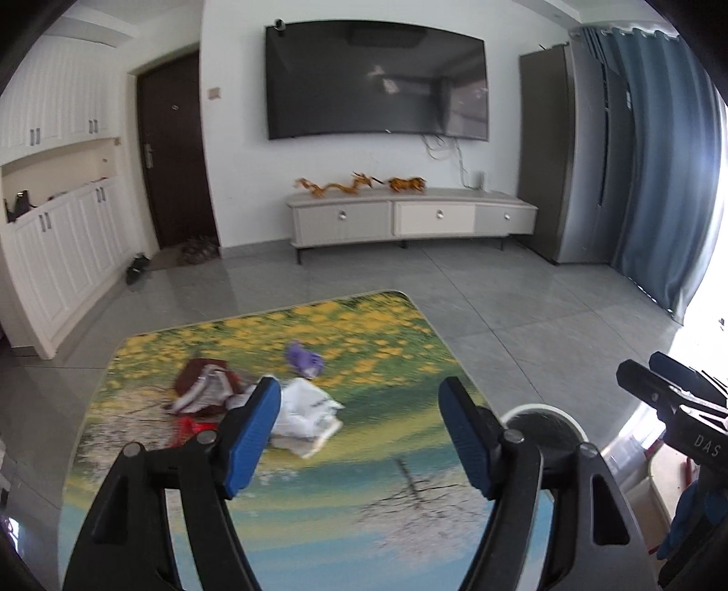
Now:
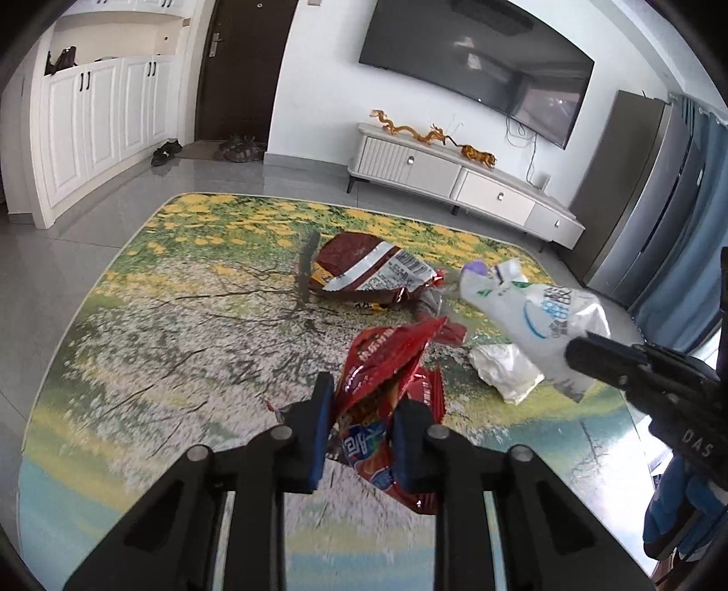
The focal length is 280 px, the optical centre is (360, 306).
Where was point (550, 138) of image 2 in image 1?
[471, 136]
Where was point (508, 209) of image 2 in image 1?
[452, 223]
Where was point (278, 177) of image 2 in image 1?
[237, 267]
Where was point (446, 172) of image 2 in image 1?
[380, 213]
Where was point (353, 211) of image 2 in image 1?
[230, 321]
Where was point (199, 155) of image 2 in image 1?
[165, 264]
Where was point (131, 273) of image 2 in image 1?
[103, 403]
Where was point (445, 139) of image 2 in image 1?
[370, 181]
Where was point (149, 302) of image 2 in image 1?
[114, 418]
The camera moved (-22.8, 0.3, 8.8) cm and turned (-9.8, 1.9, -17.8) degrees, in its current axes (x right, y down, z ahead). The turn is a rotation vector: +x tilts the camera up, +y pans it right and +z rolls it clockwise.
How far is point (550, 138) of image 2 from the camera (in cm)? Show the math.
In image 1: (471, 136)
Lens distortion: too large to triangulate
Depth ≈ 137.8 cm
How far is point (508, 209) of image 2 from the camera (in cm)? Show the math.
In image 1: (452, 223)
Lens distortion: too large to triangulate
Depth ≈ 159.5 cm
